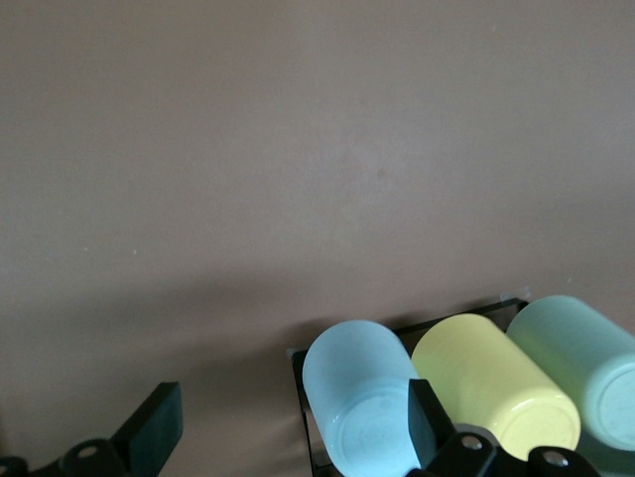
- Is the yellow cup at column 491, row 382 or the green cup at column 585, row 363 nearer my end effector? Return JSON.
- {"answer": "yellow cup"}
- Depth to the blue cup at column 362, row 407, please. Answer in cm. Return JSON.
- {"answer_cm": 19.4}
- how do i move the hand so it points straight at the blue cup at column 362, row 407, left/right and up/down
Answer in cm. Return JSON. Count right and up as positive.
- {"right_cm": 3.2, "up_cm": -2.4}
